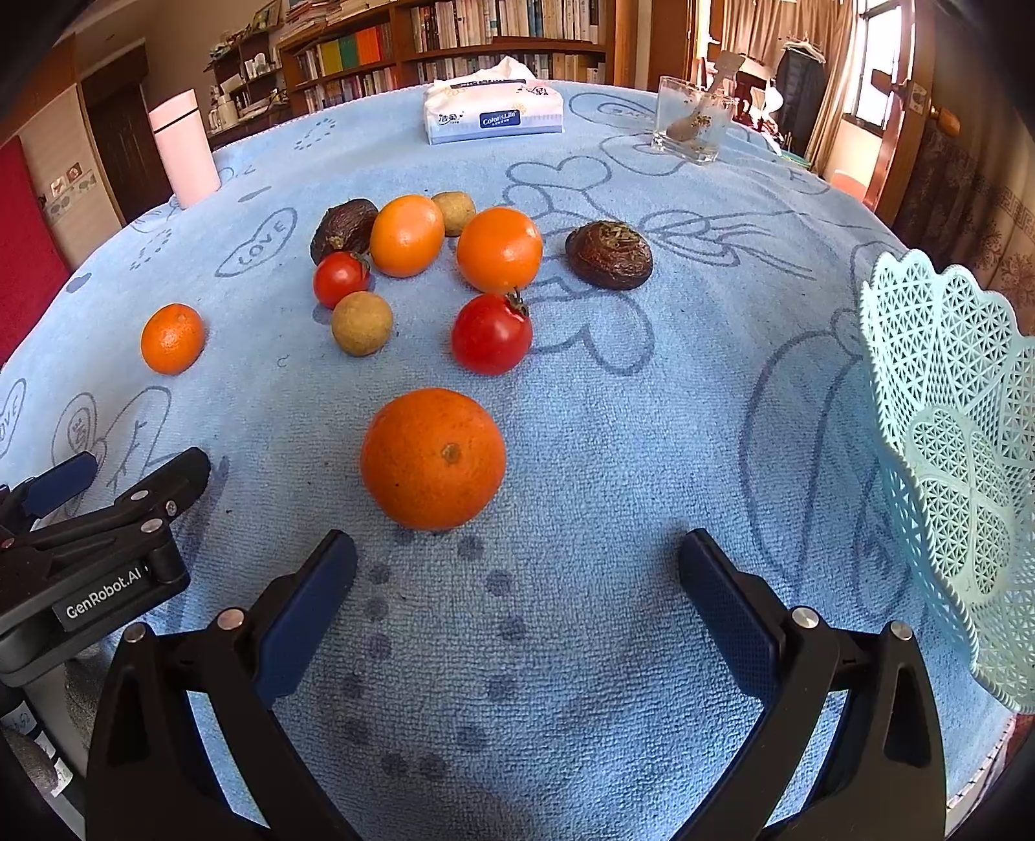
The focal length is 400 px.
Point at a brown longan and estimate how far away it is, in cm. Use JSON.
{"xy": [361, 322], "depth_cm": 13.8}
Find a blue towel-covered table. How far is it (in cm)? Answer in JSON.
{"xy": [583, 647], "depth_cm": 8.9}
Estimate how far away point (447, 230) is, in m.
0.19
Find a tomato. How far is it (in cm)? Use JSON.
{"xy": [492, 334], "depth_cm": 12.8}
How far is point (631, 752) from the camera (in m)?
0.07
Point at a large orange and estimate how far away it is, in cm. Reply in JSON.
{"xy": [432, 458], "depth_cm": 9.3}
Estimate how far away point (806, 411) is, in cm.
12.8
